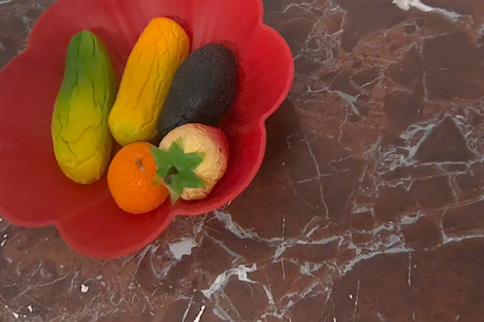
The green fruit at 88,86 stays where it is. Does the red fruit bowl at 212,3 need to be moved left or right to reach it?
left
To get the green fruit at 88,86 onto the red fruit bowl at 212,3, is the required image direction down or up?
up
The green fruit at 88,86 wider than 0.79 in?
yep
